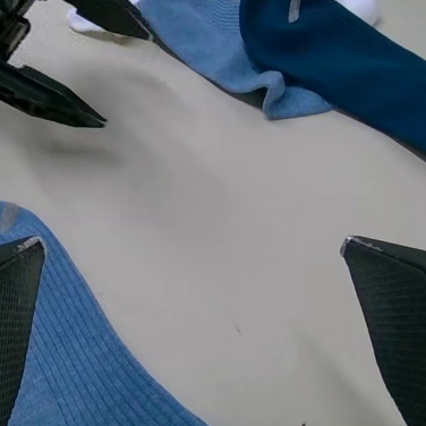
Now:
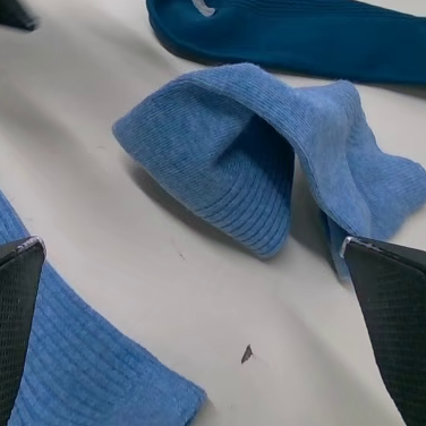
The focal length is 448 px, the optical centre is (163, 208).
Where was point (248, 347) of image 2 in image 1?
[303, 425]
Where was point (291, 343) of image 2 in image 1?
[347, 423]
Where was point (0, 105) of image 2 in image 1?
[75, 186]
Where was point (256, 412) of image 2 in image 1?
out of view
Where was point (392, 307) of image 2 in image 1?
on the gripper
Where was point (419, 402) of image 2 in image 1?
on the gripper
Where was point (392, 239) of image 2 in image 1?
out of view
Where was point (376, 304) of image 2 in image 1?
on the gripper
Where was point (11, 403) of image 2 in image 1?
on the gripper
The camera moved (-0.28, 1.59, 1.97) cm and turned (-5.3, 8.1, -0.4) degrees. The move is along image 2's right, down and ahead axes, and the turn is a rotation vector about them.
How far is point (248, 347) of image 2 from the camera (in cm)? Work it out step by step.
In image 1: (303, 425)
Lens distortion: small
Corrected for the turn = (303, 425) rotated by (5.3, -8.1, 0.4) degrees = (231, 371)
Shift in y = 371 - 347 = 24 px
Pixels from centre = 371 - 208 = 163 px
Depth = (focal length * move down - pixels from centre * move ahead) / shift = (448 * 1.59 - 163 * 1.97) / 24 = (712.32 - 321.11) / 24 = 391.21 / 24 = 16.3 cm
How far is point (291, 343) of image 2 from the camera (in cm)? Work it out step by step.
In image 1: (347, 423)
Lens distortion: small
Corrected for the turn = (347, 423) rotated by (5.3, -8.1, 0.4) degrees = (270, 367)
Shift in y = 367 - 343 = 24 px
Pixels from centre = 367 - 208 = 159 px
Depth = (focal length * move down - pixels from centre * move ahead) / shift = (448 * 1.59 - 159 * 1.97) / 24 = (712.32 - 313.23) / 24 = 399.09 / 24 = 16.6 cm
